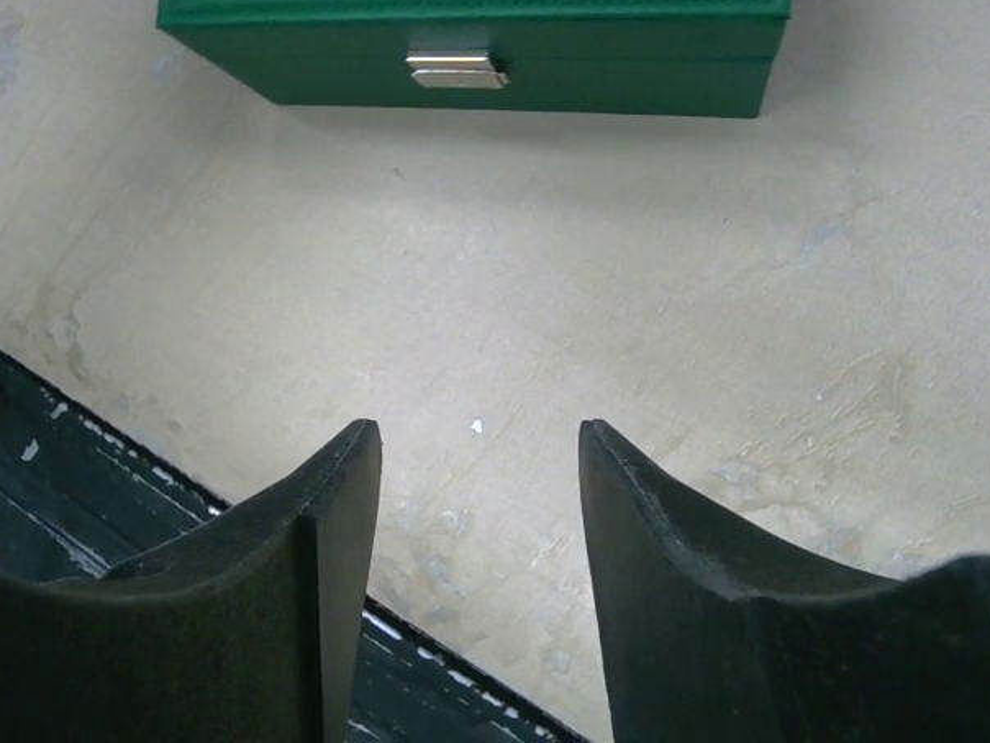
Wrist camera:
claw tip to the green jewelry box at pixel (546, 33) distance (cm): 16.5
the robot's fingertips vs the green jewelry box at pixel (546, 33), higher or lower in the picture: lower
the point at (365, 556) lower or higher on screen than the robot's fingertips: lower
